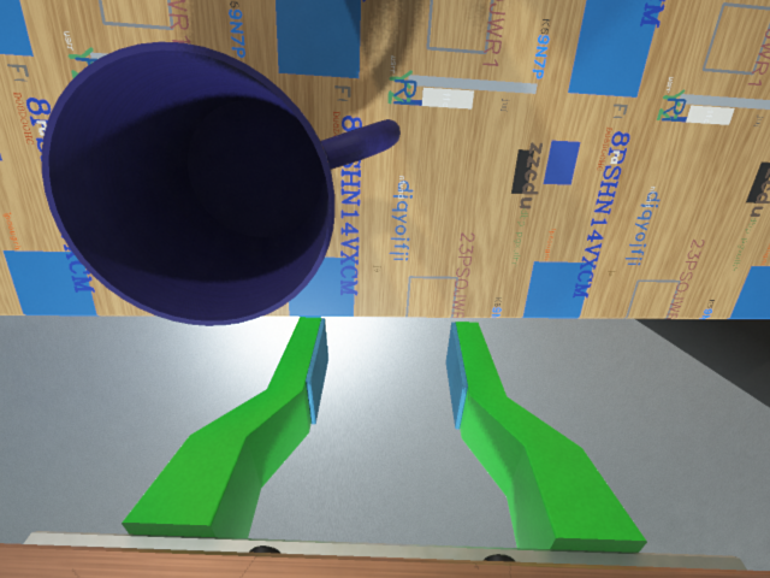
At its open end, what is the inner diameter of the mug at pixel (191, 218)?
roughly 8.3 centimeters
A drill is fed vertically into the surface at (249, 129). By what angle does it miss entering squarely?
roughly 0°
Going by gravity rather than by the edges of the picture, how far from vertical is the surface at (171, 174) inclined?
roughly 5°
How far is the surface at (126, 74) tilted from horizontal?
roughly 87°
